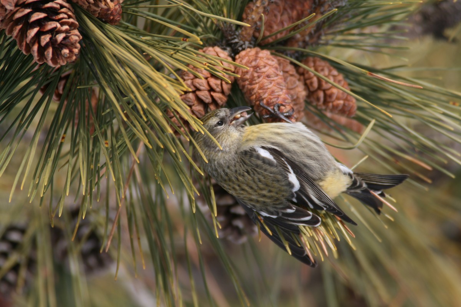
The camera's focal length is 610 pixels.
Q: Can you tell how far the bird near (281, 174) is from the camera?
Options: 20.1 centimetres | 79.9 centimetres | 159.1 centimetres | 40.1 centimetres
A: 40.1 centimetres
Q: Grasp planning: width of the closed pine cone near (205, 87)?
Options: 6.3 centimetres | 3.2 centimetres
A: 3.2 centimetres
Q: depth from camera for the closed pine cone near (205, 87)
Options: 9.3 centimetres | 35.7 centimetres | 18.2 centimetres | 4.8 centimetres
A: 35.7 centimetres
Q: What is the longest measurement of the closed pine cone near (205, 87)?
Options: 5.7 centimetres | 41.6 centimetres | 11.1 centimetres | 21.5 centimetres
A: 5.7 centimetres
